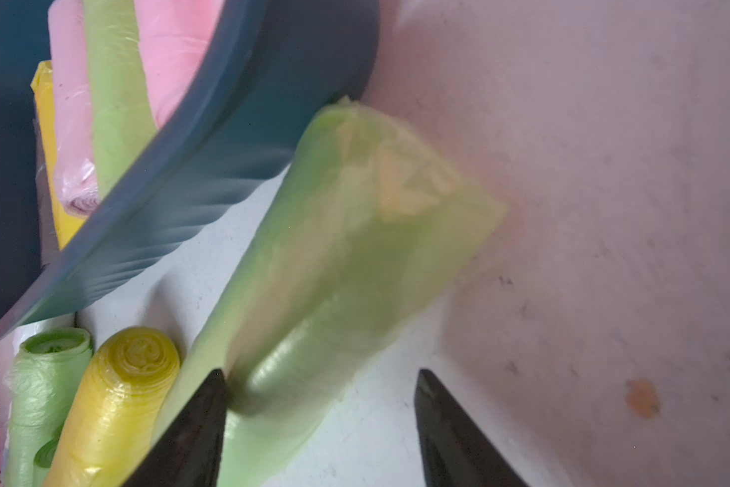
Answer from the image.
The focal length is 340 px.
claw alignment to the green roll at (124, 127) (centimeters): left by 9.2, up by 4.5
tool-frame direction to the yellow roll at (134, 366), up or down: down
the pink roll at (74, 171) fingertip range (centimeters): 16.9
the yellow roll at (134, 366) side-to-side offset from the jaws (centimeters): left by 9.9
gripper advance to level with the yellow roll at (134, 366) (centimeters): 5.9
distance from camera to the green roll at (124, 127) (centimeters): 15.6
